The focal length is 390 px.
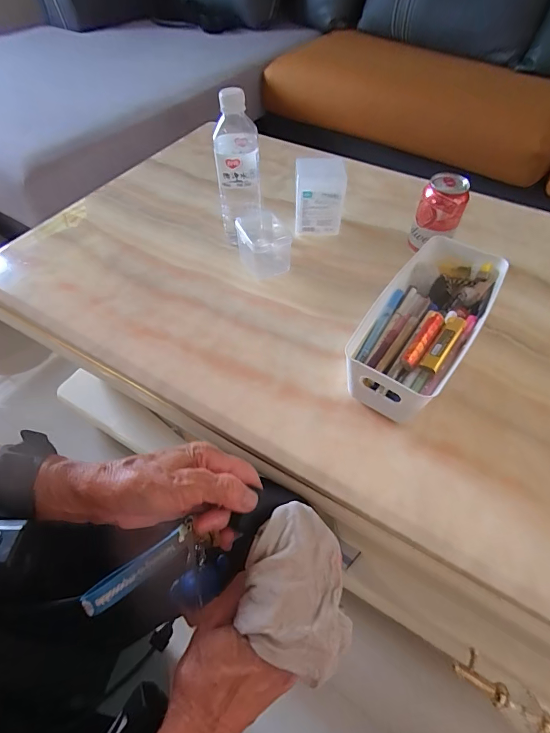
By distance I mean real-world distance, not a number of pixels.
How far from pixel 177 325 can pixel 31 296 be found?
0.779 feet

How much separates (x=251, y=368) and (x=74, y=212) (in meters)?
0.49

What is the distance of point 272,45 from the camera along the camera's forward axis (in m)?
1.56

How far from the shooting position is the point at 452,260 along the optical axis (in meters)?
0.52

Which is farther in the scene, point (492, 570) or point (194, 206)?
point (194, 206)

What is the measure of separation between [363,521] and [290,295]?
0.32 m

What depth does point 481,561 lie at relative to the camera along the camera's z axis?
36.2 centimetres

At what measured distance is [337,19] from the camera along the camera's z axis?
155.9 centimetres

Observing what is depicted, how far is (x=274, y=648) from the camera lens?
252mm

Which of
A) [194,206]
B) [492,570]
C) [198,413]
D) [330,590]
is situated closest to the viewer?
[330,590]

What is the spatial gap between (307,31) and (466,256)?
155.3 cm

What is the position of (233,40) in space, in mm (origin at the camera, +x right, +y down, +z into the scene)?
(-158, -1257, 1495)

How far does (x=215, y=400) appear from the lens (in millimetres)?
464

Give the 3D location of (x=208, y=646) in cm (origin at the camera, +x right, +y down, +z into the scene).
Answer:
(-4.4, 18.8, 26.0)

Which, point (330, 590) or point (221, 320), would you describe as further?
point (221, 320)

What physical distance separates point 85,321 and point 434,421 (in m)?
0.48

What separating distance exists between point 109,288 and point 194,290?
13.0cm

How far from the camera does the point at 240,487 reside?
29.6 cm

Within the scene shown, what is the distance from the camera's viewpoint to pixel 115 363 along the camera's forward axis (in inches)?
19.96

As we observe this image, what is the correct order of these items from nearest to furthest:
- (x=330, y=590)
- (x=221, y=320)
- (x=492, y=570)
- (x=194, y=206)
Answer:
1. (x=330, y=590)
2. (x=492, y=570)
3. (x=221, y=320)
4. (x=194, y=206)

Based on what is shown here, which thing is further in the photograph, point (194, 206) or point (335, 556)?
point (194, 206)

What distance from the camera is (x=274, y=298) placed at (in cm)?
56.6

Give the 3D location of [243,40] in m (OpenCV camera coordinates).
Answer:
(-0.123, -1.287, 1.533)
